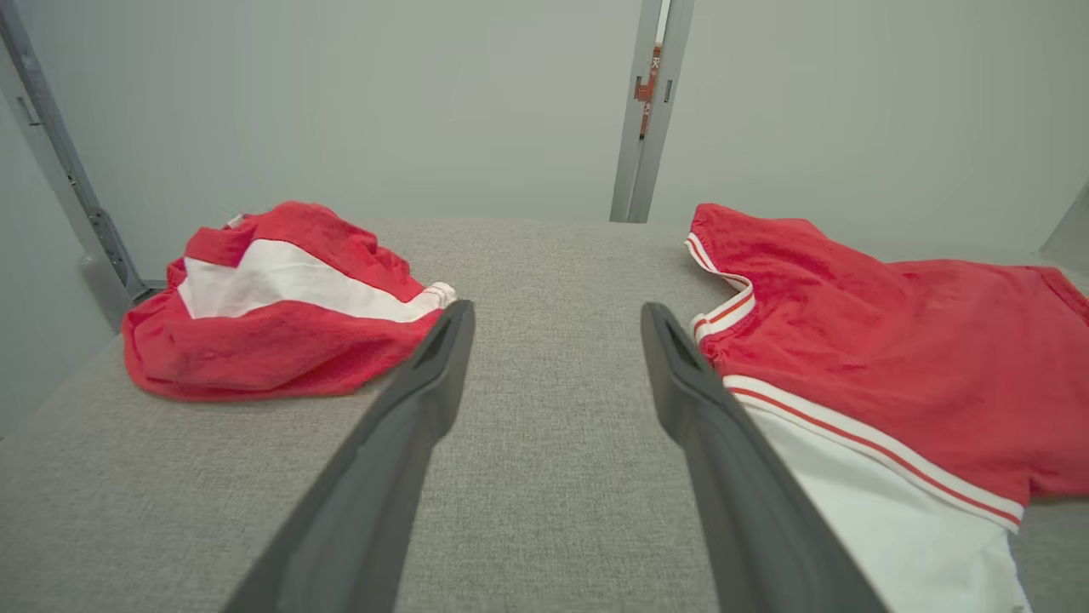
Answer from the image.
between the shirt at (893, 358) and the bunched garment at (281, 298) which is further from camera The shirt.
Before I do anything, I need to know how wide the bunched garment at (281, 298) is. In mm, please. 112 mm.
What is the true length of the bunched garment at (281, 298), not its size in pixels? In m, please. 0.234 m.
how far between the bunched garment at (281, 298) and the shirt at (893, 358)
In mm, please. 365 mm.
